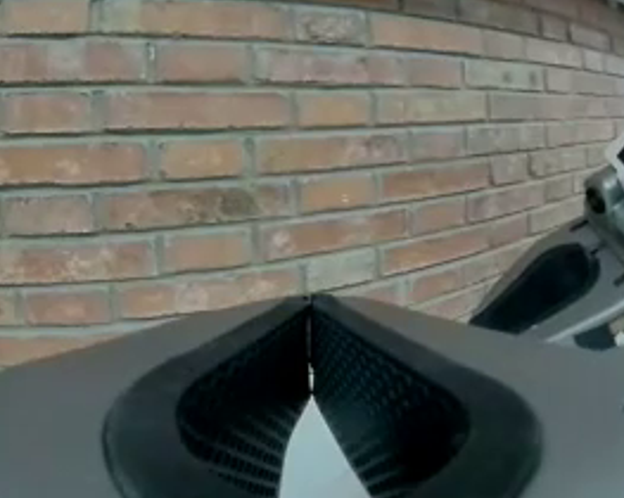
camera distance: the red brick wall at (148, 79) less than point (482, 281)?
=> Yes
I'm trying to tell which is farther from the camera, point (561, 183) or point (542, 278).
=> point (561, 183)
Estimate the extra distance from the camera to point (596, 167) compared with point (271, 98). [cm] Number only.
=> 34.1
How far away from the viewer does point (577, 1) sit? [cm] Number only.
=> 60.0
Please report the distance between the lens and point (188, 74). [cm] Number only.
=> 37.8
